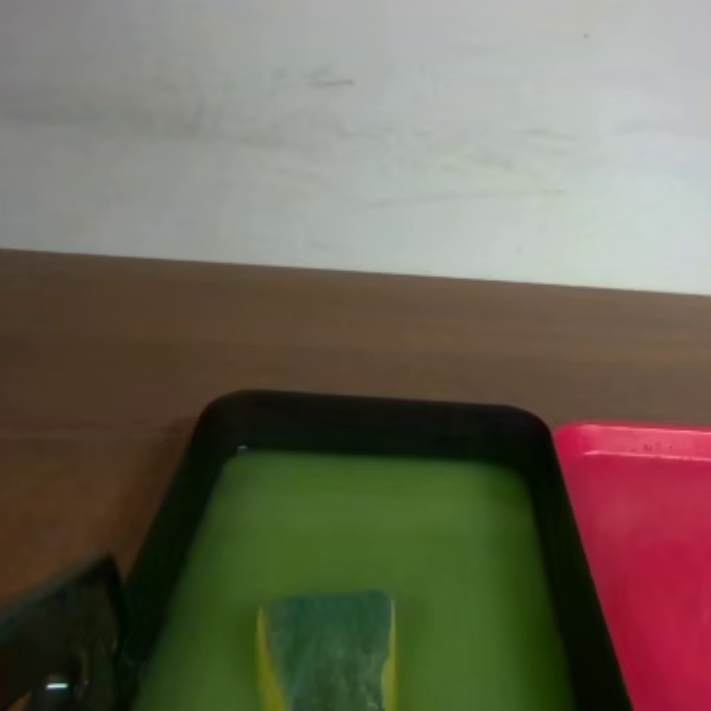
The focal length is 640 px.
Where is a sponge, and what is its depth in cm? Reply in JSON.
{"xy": [322, 632], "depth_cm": 24.9}
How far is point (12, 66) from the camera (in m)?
0.515
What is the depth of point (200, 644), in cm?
26.3
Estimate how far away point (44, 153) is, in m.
0.552
